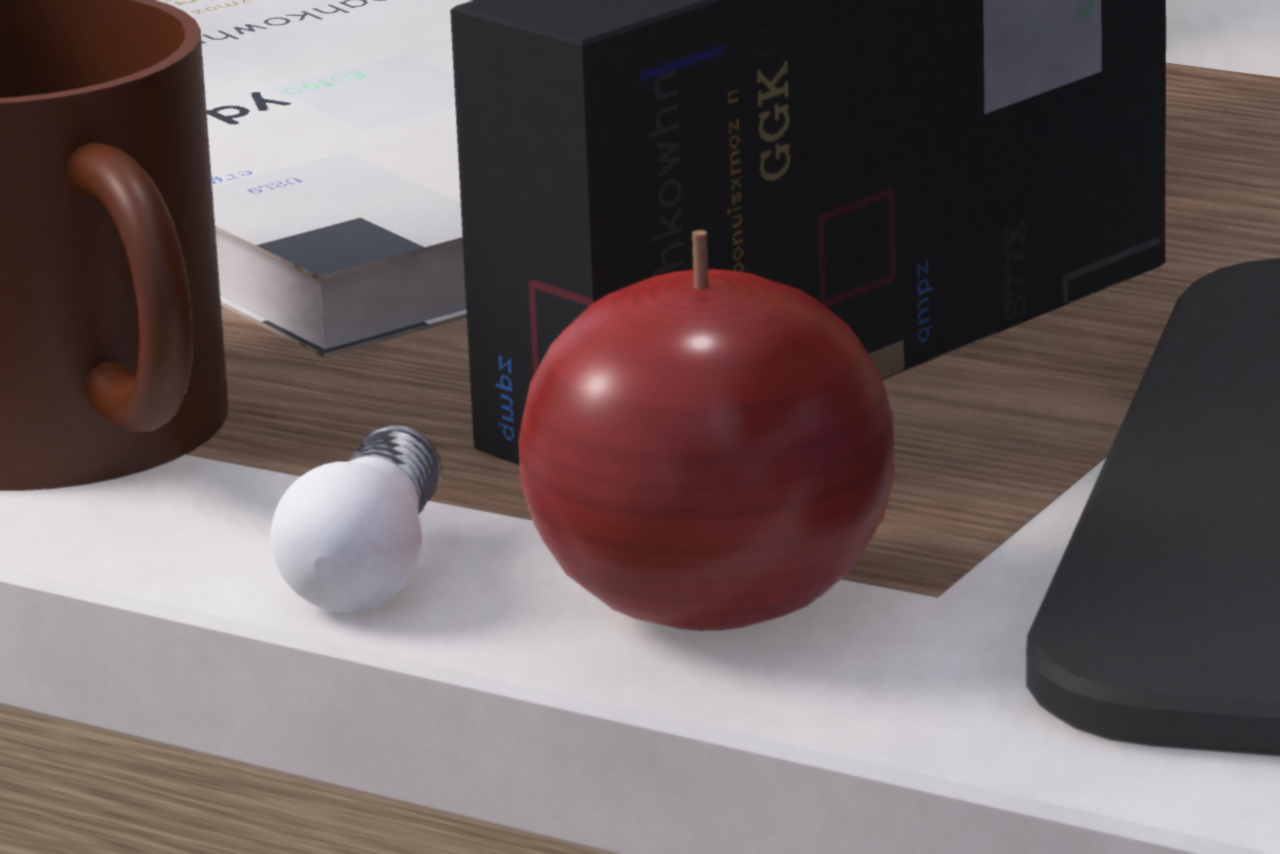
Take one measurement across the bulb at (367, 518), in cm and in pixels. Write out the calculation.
Real span ~ 2.6 cm
Edge pixels: (284, 495), (421, 533)
Apparent span = sqrt((421 - 284)**2 + (533 - 495)**2) = 142 px
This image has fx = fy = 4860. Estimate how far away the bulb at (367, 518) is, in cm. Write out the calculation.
Distance = focal length * real span / apparent span = 4860 * 2.6 / 142 = 89.0 cm
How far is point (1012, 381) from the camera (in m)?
0.979
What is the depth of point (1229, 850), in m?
0.787
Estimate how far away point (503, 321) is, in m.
0.937
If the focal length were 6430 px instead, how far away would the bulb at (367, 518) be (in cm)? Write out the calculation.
Distance = focal length * real span / apparent span = 6430 * 2.6 / 142 = 117.7 cm
